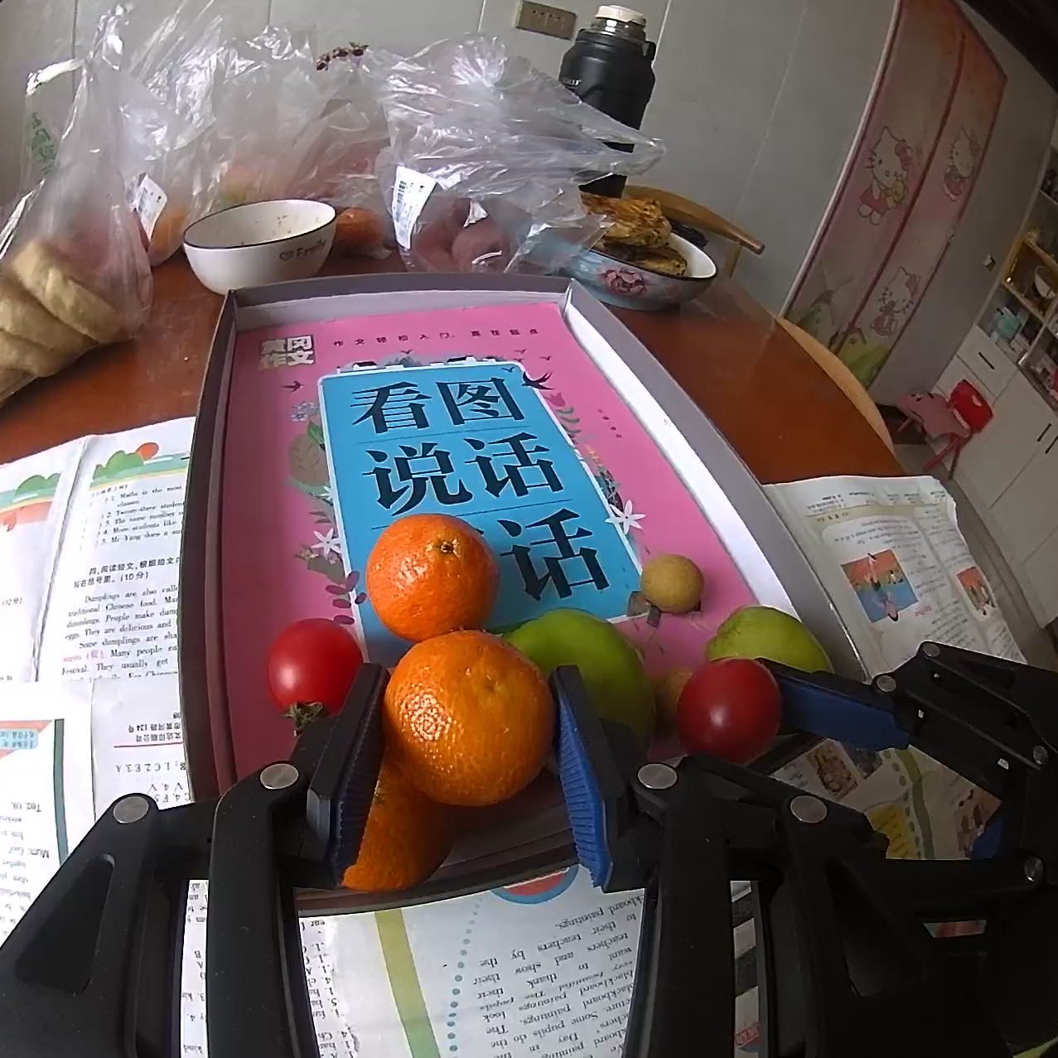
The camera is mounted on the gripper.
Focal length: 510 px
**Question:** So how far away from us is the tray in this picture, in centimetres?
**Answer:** about 25.4 centimeters

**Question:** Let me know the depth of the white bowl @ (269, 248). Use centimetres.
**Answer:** about 26.6 centimeters

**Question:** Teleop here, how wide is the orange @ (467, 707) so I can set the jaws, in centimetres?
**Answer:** about 3.6 centimeters

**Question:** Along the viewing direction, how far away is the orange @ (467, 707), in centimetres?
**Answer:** about 9.8 centimeters

